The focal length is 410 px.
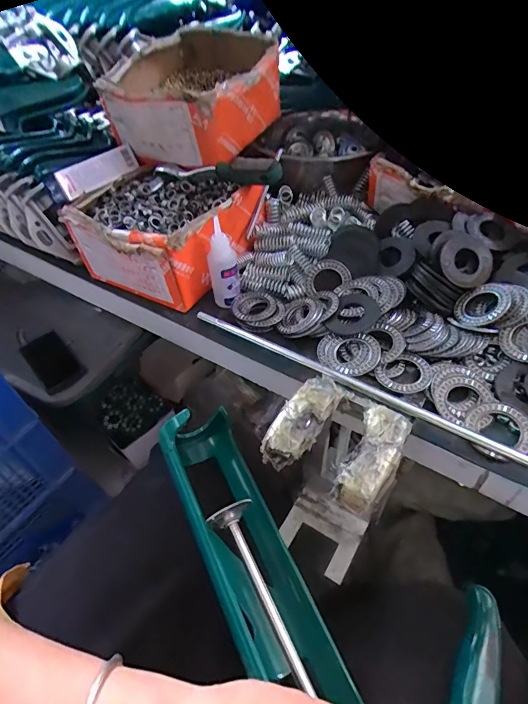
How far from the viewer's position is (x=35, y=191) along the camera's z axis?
409 millimetres

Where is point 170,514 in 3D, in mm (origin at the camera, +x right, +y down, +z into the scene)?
(-78, 136, 343)

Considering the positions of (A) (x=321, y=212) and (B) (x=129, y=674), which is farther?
(A) (x=321, y=212)

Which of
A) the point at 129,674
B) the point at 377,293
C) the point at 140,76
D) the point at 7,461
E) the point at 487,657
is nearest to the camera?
the point at 129,674

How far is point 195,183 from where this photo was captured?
0.42 m

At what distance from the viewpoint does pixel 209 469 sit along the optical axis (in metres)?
0.34

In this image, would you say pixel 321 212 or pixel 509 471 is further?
pixel 321 212

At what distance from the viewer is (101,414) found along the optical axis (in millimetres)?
845

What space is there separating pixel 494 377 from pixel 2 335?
103.5 cm

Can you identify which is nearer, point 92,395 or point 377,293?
point 377,293

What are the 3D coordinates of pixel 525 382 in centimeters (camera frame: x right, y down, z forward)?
(18.1, 2.1, 28.4)

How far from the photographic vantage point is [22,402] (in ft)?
2.03

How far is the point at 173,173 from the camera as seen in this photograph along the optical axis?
43.1 centimetres

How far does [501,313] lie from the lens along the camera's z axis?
0.31 m

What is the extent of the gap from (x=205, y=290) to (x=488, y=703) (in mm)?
357

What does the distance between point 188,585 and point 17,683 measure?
0.13 m

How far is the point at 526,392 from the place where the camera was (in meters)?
0.28

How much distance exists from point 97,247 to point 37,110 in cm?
28.0

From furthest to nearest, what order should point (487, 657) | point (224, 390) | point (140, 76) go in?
point (224, 390), point (140, 76), point (487, 657)

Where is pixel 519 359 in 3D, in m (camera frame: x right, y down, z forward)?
(0.186, 0.005, 0.298)

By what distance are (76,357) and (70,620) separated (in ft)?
2.10

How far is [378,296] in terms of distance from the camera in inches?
13.26

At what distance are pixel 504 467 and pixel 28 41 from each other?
0.70 metres
